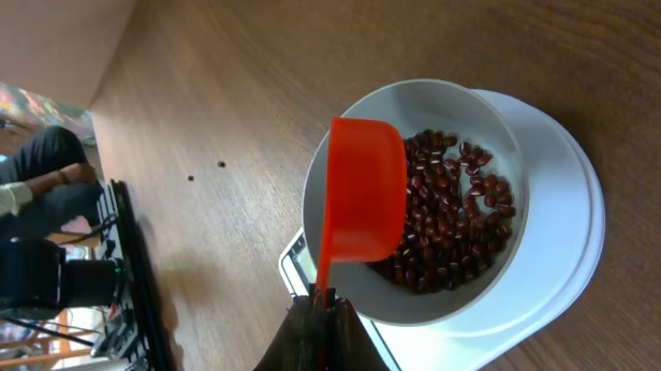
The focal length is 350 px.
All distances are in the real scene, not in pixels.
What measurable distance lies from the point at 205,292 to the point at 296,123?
0.722 ft

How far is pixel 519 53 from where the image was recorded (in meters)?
0.232

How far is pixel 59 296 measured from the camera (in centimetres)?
40.3

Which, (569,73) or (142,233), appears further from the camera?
(142,233)

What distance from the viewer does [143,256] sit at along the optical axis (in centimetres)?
51.1

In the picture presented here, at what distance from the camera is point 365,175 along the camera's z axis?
108 millimetres

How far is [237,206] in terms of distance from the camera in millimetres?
390

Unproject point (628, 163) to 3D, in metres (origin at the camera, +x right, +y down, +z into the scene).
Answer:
(0.159, -0.012, 0.185)

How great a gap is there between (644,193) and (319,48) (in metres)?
0.288

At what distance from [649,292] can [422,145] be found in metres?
0.134

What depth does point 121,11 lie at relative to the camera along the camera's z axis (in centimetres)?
76.2

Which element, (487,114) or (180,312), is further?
(180,312)

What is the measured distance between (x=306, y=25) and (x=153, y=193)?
1.119 feet

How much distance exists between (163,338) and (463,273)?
1.324 ft

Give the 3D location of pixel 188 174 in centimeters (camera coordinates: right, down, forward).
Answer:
(-19.4, -1.5, 47.3)

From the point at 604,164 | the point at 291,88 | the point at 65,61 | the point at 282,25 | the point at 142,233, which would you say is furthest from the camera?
the point at 65,61

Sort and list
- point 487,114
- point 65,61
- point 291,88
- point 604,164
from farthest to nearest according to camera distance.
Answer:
point 65,61 > point 291,88 > point 604,164 > point 487,114

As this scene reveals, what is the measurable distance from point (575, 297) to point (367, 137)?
145 mm

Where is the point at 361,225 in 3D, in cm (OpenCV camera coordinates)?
(0.9, 1.2, 10.7)

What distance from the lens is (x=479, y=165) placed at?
191 mm

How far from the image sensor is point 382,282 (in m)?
0.201

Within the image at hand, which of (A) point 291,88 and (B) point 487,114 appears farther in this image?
(A) point 291,88

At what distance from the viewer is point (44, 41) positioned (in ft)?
2.388
